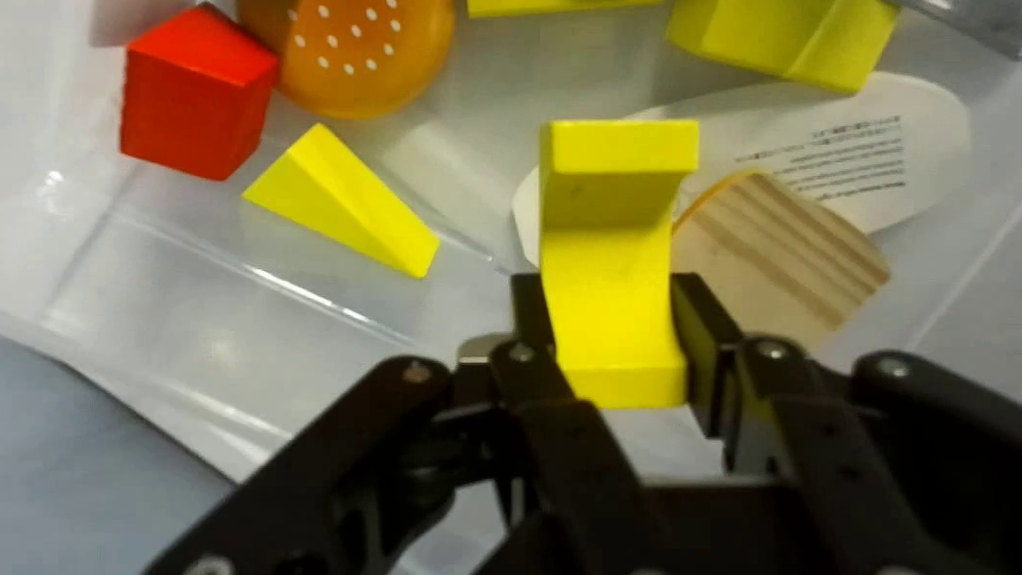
measured distance the yellow wedge seen at (342, 201) to the yellow block seen at (611, 260): 104 mm
the yellow block depth from viewpoint: 169 mm
the yellow block - width: 31 mm
the yellow wedge depth: 236 mm
the yellow block maximum length: 63 mm
